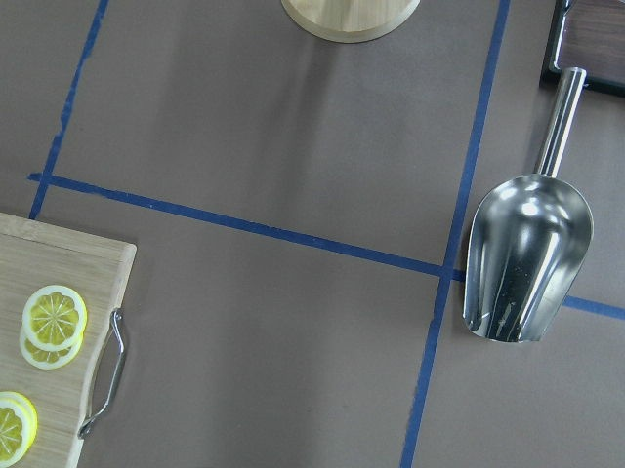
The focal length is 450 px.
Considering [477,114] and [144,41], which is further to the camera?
[144,41]

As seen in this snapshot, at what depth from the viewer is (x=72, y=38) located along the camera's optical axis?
0.468 metres

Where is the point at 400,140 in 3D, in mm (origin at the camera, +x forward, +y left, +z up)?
(436, -84, 89)

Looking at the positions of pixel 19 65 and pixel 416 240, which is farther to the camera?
pixel 19 65

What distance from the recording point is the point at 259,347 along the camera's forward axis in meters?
0.416

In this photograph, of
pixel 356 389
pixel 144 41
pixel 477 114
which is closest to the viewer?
pixel 356 389

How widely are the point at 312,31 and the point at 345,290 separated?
25.9 centimetres

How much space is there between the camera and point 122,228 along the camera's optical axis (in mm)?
438

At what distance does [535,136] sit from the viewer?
16.93 inches

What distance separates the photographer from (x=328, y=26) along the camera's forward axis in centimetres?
44.4

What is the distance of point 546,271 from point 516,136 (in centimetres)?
13.5

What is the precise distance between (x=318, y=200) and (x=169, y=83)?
194mm

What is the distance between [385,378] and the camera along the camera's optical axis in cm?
40.7

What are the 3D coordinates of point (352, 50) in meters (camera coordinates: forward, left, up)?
(0.450, -0.038, 0.182)

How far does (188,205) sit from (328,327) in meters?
0.178

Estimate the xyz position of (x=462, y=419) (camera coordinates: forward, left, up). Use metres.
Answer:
(0.399, -0.131, -0.166)

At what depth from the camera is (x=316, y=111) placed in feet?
1.456

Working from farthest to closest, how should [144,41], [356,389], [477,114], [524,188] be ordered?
[144,41], [477,114], [356,389], [524,188]

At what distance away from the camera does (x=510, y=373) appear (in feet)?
1.319

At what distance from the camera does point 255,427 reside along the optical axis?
1.335 feet

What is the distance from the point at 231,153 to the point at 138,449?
0.946 ft

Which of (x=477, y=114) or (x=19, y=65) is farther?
(x=19, y=65)

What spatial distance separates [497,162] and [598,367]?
0.204 metres
